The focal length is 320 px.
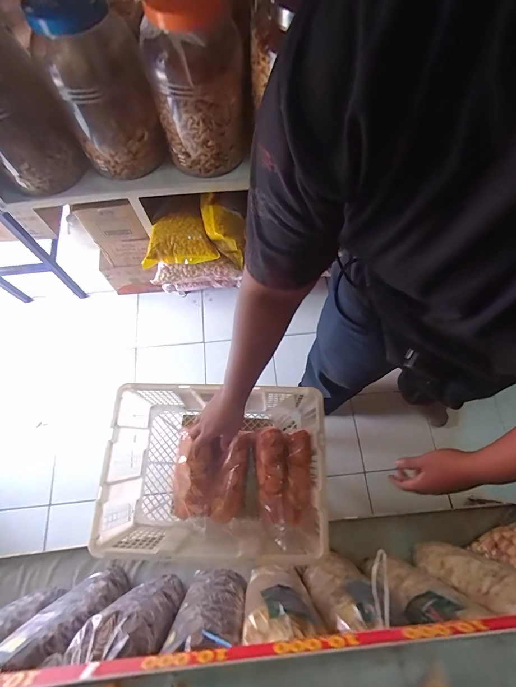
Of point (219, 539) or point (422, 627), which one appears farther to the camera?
point (219, 539)

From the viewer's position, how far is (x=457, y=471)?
0.488 metres

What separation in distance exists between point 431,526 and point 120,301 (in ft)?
5.110

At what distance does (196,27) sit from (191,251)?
540 mm

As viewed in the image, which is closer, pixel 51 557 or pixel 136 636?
pixel 136 636

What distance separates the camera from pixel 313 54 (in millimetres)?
197

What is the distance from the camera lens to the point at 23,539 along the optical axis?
1.217 metres

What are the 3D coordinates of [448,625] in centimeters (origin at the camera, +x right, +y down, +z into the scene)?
(20.8, 30.8, 35.0)

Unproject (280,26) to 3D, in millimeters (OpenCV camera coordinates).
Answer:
(50, -702, 709)

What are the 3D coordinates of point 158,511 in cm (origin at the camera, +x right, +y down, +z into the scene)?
(-24.5, 41.4, 78.9)

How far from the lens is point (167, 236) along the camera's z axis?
1048 mm

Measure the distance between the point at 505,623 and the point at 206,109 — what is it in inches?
42.30

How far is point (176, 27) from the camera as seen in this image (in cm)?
67.4

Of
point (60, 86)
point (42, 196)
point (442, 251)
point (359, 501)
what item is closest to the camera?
point (442, 251)

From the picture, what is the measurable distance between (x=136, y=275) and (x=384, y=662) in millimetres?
1352

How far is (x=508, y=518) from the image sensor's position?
0.961 metres

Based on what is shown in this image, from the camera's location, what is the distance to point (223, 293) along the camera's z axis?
1500mm

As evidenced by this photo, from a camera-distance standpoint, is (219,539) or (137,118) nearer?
(219,539)

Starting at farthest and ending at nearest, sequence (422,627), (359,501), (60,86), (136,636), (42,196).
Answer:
1. (359,501)
2. (42,196)
3. (60,86)
4. (136,636)
5. (422,627)

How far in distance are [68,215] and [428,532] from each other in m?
1.645

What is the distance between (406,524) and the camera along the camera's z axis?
1000mm

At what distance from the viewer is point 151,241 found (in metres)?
1.044

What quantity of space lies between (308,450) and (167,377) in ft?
2.648
